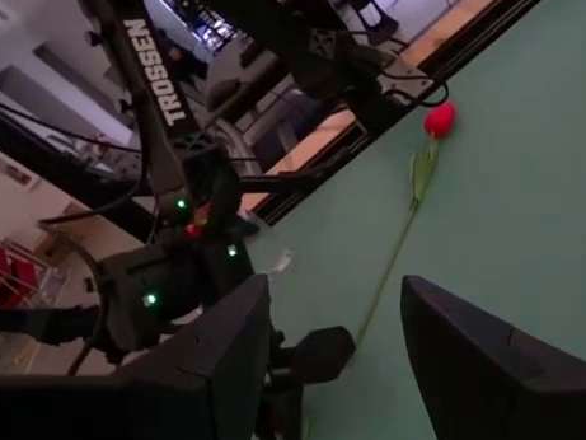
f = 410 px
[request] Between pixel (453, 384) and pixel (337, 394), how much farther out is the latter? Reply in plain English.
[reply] 0.32 metres.
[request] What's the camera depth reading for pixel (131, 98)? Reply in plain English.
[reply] I'd say 0.35 metres.
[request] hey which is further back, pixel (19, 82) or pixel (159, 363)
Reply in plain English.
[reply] Pixel (19, 82) is further.
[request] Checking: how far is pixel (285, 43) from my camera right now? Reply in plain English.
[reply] It's about 0.49 metres away.
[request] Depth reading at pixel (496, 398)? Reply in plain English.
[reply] Somewhere near 0.06 metres.
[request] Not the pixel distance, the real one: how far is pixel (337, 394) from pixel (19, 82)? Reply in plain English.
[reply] That's roughly 5.23 metres.
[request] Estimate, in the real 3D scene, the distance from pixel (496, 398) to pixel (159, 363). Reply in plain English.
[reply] It's about 0.05 metres.
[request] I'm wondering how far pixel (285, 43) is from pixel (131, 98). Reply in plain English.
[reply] About 0.22 metres apart.
